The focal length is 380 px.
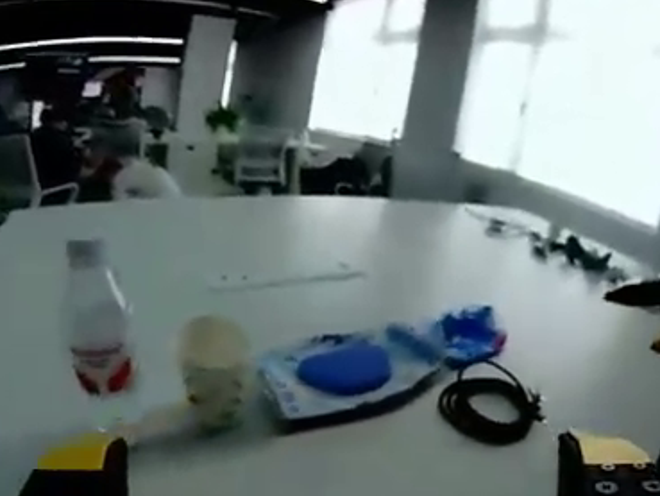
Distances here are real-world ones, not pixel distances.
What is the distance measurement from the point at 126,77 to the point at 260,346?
19.507ft

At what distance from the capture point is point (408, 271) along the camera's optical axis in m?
0.748

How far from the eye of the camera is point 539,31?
2.149 meters

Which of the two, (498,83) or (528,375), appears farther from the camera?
(498,83)

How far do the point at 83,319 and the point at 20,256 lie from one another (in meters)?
0.523

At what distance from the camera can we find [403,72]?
3346 mm

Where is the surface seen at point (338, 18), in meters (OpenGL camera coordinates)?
(0.104, 2.824, -4.071)

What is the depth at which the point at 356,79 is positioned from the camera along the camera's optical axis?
3.903 meters

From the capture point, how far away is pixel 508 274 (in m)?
0.837

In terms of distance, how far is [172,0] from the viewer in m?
4.089

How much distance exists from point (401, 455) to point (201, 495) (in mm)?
175

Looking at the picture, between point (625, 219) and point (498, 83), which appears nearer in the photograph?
point (625, 219)

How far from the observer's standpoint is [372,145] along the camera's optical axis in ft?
10.385

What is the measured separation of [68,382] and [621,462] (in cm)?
42.3

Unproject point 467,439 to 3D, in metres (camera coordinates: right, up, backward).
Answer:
(0.136, -0.185, -0.321)

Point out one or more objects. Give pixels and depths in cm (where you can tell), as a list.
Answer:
- coiled black cable (490, 401)
- crumpled blue packet (464, 332): 49.9 cm
- clear plastic bottle (97, 339)
- flat white strip (283, 274): 63.3 cm
- paper cup (217, 371): 26.1 cm
- blue disc (344, 371): 38.3 cm

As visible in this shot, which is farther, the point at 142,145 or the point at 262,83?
the point at 262,83

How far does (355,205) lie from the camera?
49.04 inches
